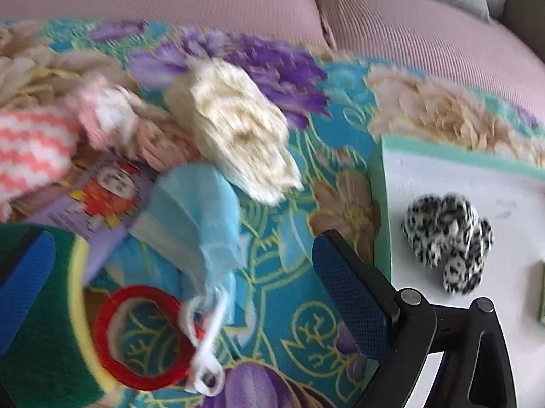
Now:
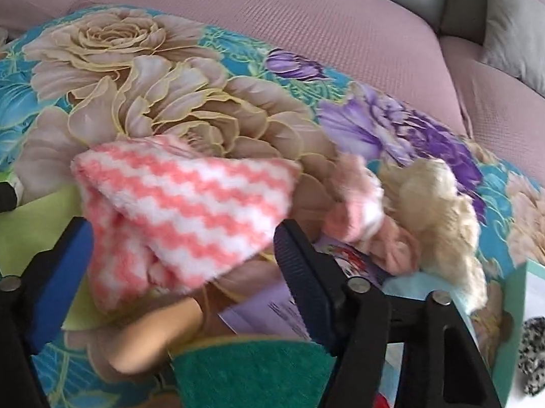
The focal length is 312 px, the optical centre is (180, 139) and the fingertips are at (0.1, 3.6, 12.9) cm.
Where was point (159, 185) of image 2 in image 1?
out of view
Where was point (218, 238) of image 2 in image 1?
[6, 168]
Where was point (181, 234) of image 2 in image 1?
out of view
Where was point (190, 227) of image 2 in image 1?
out of view
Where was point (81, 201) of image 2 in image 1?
out of view
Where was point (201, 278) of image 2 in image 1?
out of view
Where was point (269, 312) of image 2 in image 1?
[46, 219]
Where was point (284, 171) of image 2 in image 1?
[65, 111]
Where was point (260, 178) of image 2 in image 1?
[43, 119]
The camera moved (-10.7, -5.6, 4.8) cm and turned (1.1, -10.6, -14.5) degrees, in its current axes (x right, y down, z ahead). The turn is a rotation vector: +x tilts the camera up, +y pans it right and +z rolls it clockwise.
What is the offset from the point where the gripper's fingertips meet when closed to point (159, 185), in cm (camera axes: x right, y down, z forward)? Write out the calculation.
In image 1: out of view, so can't triangulate
Depth ≈ 16.3 cm
Right of the camera = (x − centre x) × depth ÷ focal length = (159 − 180) × 16.3 ÷ 312 = -1.1 cm
Down from the camera = (y − centre y) × depth ÷ focal length = (185 − 139) × 16.3 ÷ 312 = 2.4 cm
Offset = (right, down, depth) − fingertips = (-1.1, 2.4, 16.3) − (0.1, 3.6, 12.9) = (-1.2, -1.2, 3.4) cm
If I closed now, would that point be between the fingertips? no
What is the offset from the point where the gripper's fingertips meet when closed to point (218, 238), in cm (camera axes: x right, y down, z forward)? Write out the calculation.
In image 1: (6, 168)
Lens distortion: too large to triangulate
Depth ≈ 14.7 cm
Right of the camera ≈ 1.9 cm
Down from the camera ≈ 4.9 cm
Offset = (right, down, depth) − fingertips = (1.9, 4.9, 14.7) − (0.1, 3.6, 12.9) = (1.8, 1.3, 1.8) cm
If I closed now, would that point be between the fingertips? maybe
